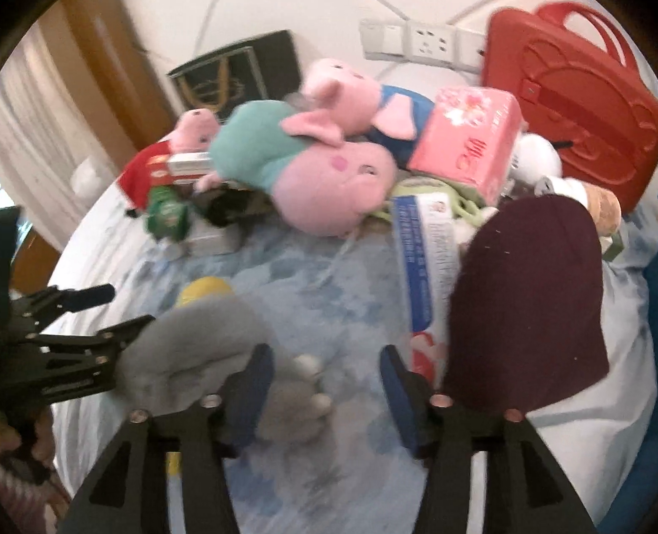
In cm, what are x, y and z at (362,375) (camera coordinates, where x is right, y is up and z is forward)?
(2.5, -8.0, 18.0)

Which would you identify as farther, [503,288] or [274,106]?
[274,106]

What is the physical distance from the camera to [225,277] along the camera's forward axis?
0.826ft

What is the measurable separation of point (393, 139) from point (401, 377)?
226 millimetres

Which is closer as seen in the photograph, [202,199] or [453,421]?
[453,421]

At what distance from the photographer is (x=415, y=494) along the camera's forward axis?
12.1 cm

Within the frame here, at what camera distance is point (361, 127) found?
0.234 m

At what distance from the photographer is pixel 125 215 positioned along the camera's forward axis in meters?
0.374

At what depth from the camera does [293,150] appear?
0.207 metres

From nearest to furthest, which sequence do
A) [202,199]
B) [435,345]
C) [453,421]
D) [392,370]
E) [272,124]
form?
[453,421]
[392,370]
[435,345]
[272,124]
[202,199]

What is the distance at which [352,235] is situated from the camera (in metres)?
0.242

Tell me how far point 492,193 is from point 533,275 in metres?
0.104

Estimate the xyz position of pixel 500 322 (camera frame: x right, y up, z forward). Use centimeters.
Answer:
(9.4, -2.9, 11.8)

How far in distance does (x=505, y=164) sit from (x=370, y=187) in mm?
130

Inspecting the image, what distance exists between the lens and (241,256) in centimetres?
26.4

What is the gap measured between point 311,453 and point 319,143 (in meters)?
0.251

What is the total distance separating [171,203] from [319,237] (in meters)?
0.163

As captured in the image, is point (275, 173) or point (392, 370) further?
point (275, 173)

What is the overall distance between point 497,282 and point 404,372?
7.7 centimetres

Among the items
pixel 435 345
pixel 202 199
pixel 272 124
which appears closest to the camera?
pixel 435 345

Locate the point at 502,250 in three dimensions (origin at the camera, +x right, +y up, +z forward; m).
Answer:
(0.097, 0.011, 0.121)

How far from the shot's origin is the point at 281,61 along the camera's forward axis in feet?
1.199

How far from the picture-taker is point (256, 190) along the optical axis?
9.35 inches
